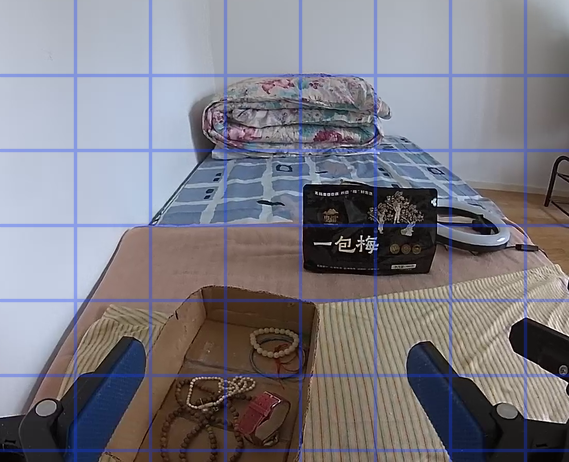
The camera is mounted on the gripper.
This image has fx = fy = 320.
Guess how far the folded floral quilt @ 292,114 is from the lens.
1.180 m

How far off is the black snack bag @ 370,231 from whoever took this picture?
0.525 m

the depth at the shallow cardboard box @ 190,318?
0.396 m

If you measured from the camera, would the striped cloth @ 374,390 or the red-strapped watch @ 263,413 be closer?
the red-strapped watch

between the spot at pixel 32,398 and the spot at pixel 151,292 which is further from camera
the spot at pixel 151,292

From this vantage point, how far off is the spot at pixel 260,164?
1.163 m

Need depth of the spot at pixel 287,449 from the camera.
0.267 m

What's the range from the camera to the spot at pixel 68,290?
0.442 m

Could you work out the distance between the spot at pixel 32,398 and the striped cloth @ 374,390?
0.477 m

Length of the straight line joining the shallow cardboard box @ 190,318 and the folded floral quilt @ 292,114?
0.980 m

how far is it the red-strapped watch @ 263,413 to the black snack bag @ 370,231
0.356 m

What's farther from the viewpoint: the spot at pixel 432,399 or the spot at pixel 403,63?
the spot at pixel 403,63

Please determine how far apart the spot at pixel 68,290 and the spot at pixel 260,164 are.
0.845 m

